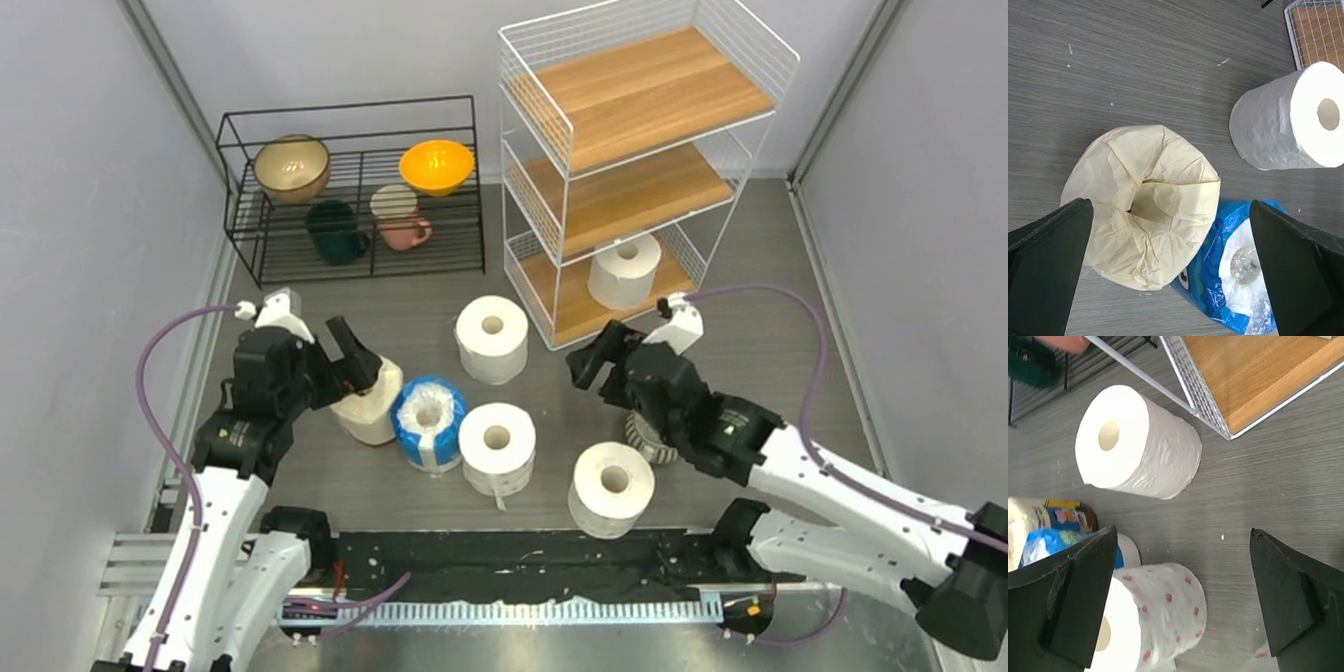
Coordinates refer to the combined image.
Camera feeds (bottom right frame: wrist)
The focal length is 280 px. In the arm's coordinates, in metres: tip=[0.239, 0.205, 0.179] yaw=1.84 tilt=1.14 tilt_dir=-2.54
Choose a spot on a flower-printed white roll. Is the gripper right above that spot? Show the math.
Flower-printed white roll: pixel (1150, 622)
Going straight down, the gripper lands at: (1277, 541)
Offset right in the picture: about -0.079 m
Offset up in the picture: about -0.069 m
Picture right, in the arm's axes = (cos(yaw), sin(yaw)) = (cos(1.84), sin(1.84)) = (-0.266, 0.964)
Picture up, in the arm's axes = (-sin(yaw), cos(yaw)) = (-0.964, -0.266)
Move = offset right * picture right + offset up * picture up = -0.079 * (-0.266, 0.964) + (-0.069) * (-0.964, -0.266) = (0.088, -0.058) m
New position = tip + move = (0.239, 0.205) + (0.088, -0.058) = (0.327, 0.147) m
Distance to move = sqrt(0.088^2 + (-0.058)^2) = 0.105 m
Lined up (within 0.02 m)? 0.105 >= 0.02, so no
